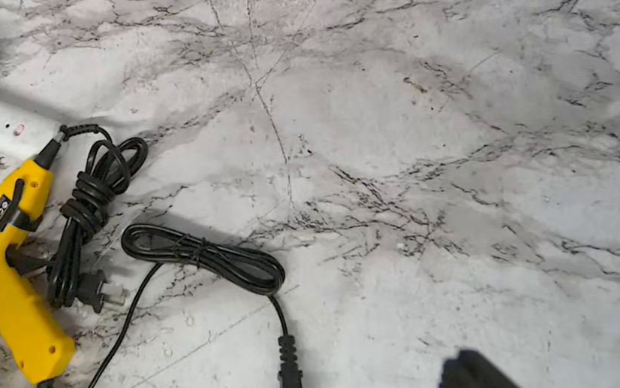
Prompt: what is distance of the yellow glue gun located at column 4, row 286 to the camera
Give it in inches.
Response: 12.6 inches

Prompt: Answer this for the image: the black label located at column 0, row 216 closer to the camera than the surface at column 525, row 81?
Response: yes

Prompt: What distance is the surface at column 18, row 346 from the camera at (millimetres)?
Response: 313 millimetres

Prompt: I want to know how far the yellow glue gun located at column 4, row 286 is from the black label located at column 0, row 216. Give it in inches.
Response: 1.8 inches

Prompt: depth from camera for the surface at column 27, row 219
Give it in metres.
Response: 0.334 metres

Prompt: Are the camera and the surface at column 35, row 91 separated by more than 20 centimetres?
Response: yes

